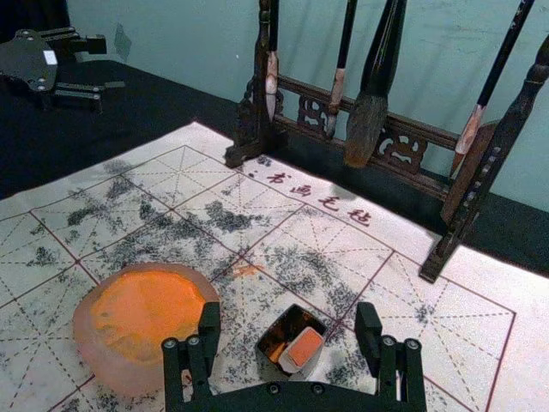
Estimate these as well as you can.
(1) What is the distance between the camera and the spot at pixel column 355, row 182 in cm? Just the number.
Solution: 39.4
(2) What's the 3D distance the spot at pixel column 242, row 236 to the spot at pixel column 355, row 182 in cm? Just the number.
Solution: 15.6
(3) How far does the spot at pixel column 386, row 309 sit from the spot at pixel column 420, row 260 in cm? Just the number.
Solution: 6.9
